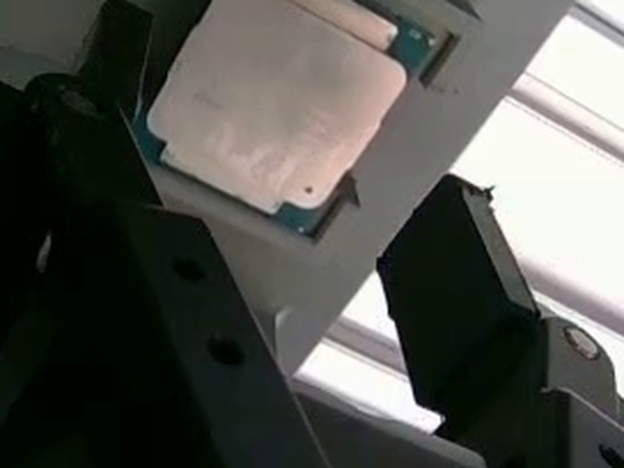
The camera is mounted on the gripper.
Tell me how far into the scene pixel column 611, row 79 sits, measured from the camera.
around 21.1 centimetres

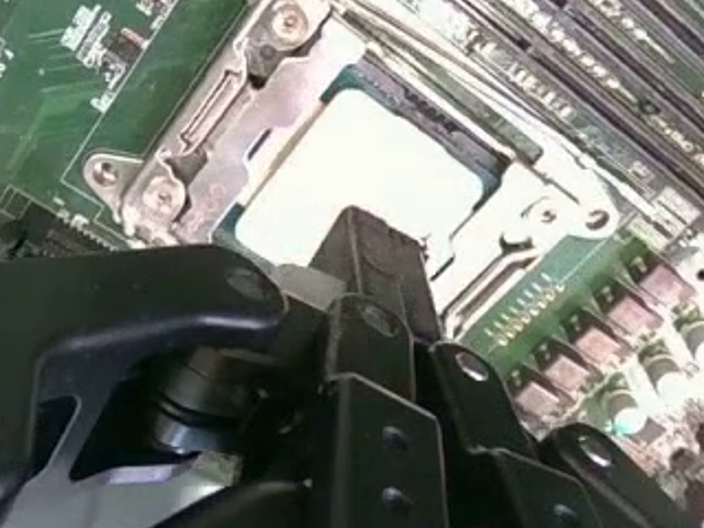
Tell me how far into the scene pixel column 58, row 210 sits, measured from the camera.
around 19.5 centimetres

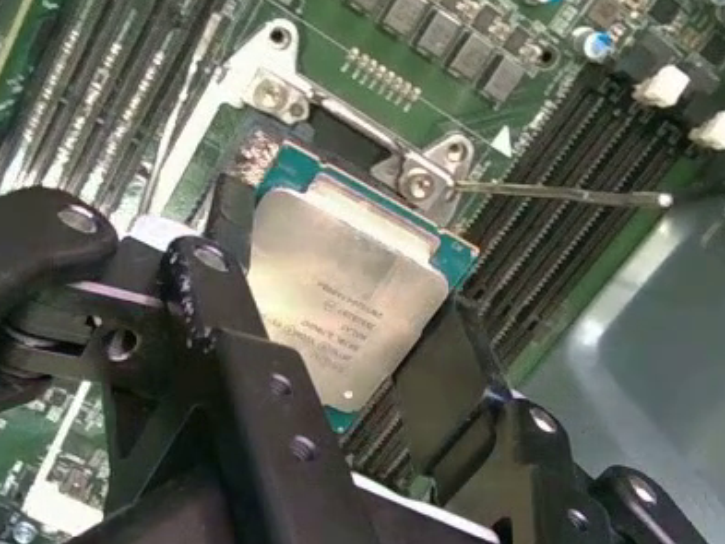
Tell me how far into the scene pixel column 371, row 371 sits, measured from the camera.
around 15.3 centimetres

